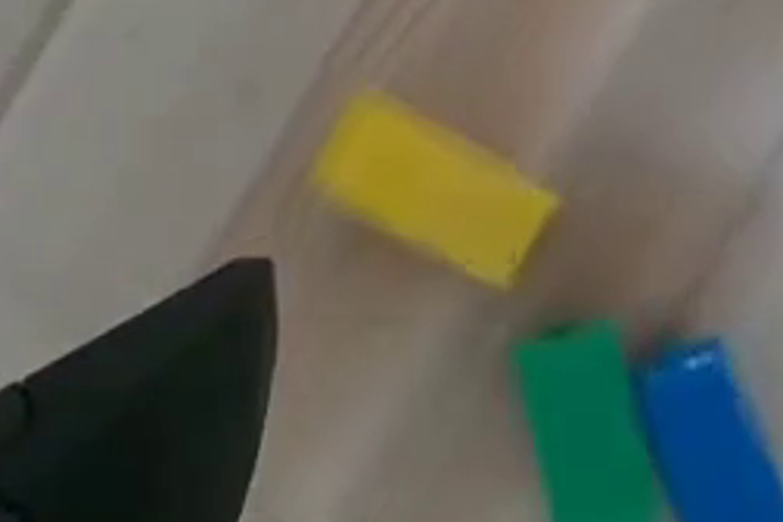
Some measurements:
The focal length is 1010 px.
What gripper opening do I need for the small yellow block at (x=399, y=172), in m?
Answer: 0.018 meters
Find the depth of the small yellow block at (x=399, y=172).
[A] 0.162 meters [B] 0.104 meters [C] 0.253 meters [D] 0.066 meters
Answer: A
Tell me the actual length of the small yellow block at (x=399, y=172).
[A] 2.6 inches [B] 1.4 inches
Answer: B
